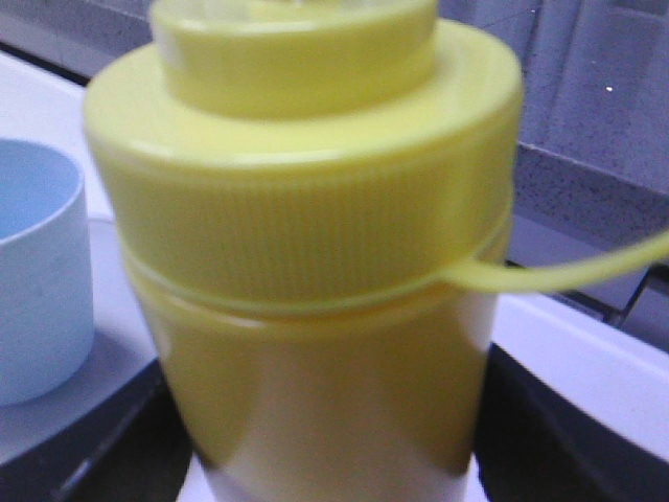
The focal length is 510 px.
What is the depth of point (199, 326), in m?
0.07
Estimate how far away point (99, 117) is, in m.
0.06
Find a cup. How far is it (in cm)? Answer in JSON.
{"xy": [45, 255], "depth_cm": 16.7}
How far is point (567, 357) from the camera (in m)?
0.30
